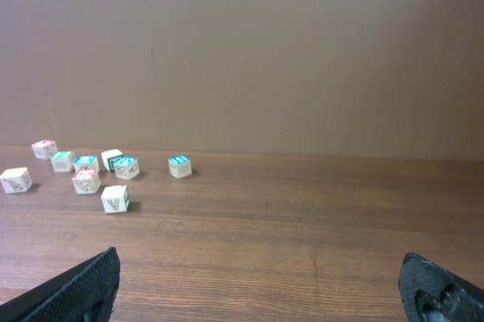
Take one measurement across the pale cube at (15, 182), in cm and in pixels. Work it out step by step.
Actual size ~ 3.9 cm
Opposite edges: (14, 168), (17, 191)
Size in pixels = sqrt((17 - 14)**2 + (191 - 168)**2) = 23 px
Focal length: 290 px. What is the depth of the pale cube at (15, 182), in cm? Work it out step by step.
Depth = focal length * actual size / size in pixels = 290 * 3.9 / 23 = 49.2 cm
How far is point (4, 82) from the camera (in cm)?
59.3
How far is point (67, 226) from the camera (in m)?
0.397
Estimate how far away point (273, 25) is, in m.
0.530
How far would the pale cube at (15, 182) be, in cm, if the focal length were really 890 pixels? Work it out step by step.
Depth = focal length * actual size / size in pixels = 890 * 3.9 / 23 = 150.9 cm
